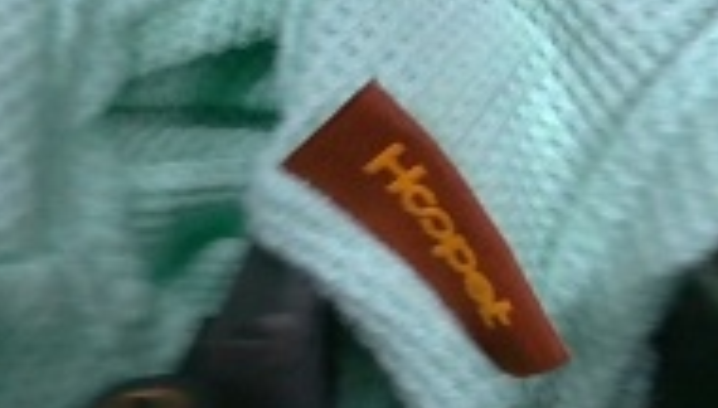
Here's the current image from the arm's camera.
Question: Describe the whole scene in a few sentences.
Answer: A pale mint-green textured fabric fills most of the view, with a reddish-brown label attached to it that reads "Hoopet" in yellow-orange letters. Darker green patches show on the left, and dark areas appear near the bottom and at the right edge. The image is blurry and taken from very close up.

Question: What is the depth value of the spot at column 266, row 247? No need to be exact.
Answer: Roughly 9 cm

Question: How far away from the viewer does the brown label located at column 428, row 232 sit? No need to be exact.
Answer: Roughly 9 cm

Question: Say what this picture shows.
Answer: It shows a blurry close-up of mint-green textured fabric with a reddish-brown "Hoopet" label on it.

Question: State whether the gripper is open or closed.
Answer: Can't tell from this view

